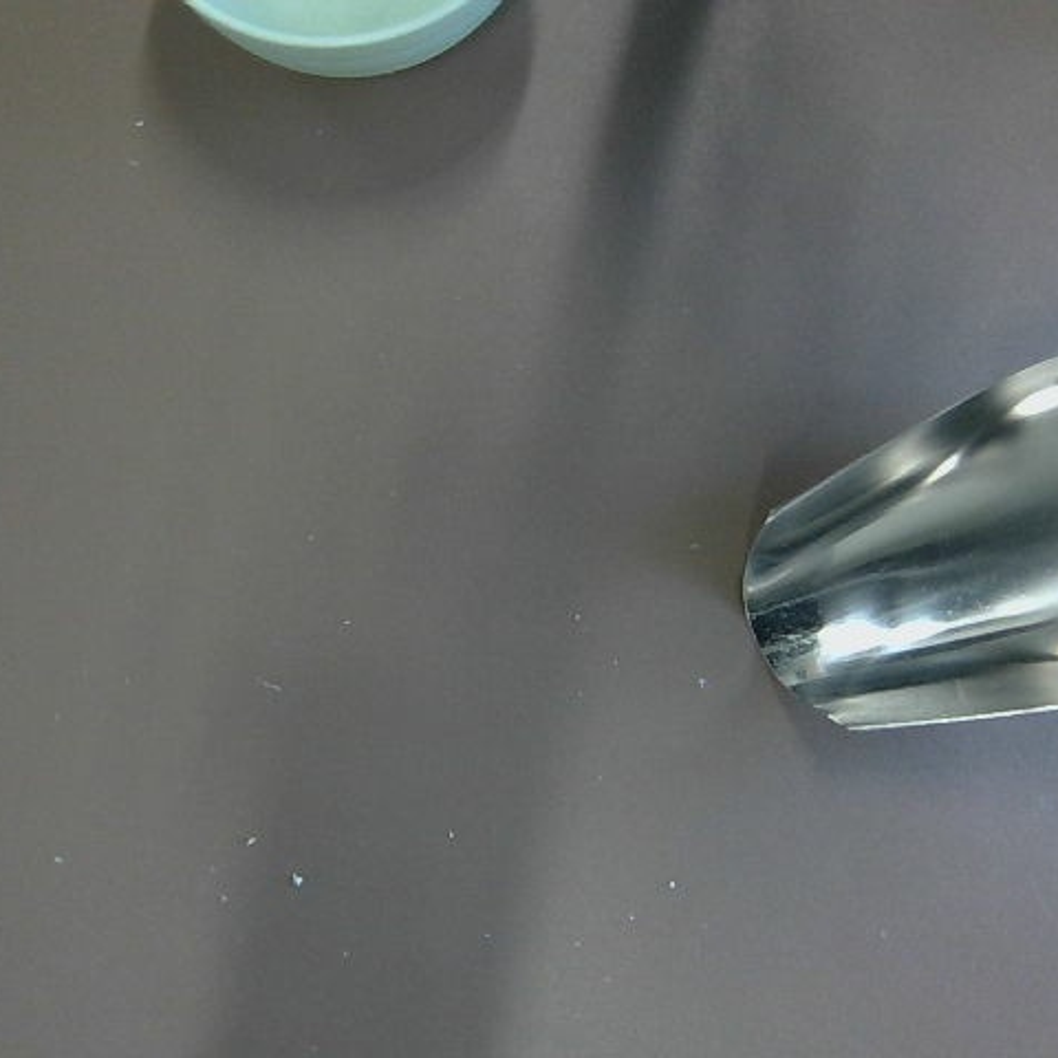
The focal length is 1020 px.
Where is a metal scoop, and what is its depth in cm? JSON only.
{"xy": [986, 567], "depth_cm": 29.6}
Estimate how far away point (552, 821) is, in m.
0.32
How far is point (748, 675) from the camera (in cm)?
32.1
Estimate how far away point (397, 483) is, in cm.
33.5
